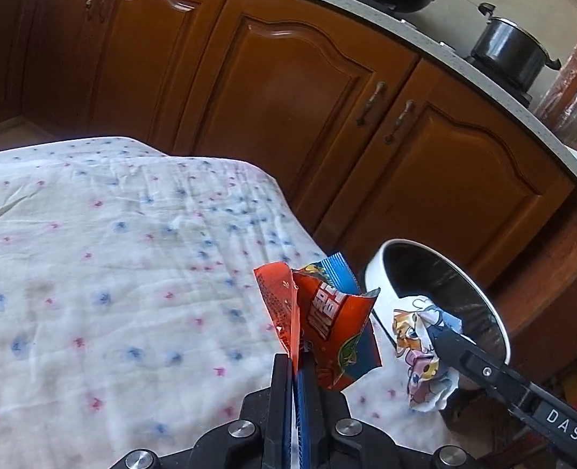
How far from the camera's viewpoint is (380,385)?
25.4cm

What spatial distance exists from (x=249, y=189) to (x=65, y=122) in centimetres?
103.9

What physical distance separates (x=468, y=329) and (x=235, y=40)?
0.758m

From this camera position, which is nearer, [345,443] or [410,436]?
[345,443]

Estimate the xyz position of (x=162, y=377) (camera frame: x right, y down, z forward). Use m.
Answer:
(-0.081, 0.089, 0.190)

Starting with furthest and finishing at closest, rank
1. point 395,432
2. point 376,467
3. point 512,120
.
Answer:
point 512,120 → point 395,432 → point 376,467

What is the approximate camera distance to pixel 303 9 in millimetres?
620

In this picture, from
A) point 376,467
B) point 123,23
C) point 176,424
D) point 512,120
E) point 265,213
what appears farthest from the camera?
point 123,23

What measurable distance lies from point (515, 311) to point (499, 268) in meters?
0.124

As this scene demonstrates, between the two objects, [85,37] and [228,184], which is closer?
[228,184]

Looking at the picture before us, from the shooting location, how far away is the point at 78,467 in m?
0.122

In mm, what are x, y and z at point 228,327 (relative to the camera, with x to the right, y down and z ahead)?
(-45, 69, 243)

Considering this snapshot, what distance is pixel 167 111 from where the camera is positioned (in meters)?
0.849

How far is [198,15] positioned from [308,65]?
321mm

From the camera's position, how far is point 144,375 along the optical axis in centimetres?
18.6

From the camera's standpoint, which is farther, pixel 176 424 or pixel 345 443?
pixel 176 424

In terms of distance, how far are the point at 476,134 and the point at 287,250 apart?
53.8cm

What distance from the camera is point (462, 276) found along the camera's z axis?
1.368 ft

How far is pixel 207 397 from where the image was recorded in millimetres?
192

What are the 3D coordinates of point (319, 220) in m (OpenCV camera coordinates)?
(0.078, -0.035, 0.845)

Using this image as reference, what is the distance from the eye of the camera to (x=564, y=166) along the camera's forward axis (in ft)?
1.803

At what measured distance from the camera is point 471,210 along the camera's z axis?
27.39 inches

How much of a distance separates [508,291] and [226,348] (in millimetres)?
855
